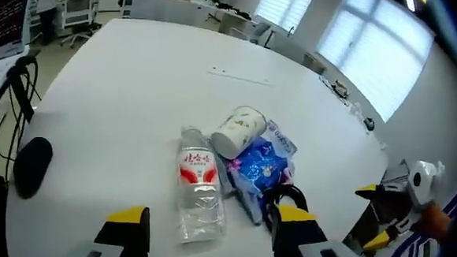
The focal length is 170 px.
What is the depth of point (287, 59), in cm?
118.3
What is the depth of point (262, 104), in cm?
46.5
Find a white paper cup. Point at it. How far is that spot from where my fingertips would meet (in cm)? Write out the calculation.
Where the fingertips would meet: pixel (208, 200), depth: about 12.4 cm
White paper cup: pixel (246, 124), depth: about 25.3 cm
Forward = object depth - fingertip depth = 25.3 - 12.4 = 12.9 cm
Right of the fingertips: about 5.6 cm
Down from the fingertips: about -6.8 cm
Straight-line distance = sqrt(forward^2 + right^2 + down^2) = sqrt(12.9^2 + 5.6^2 + (-6.8)^2) = 15.6 cm
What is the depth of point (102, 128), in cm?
23.8
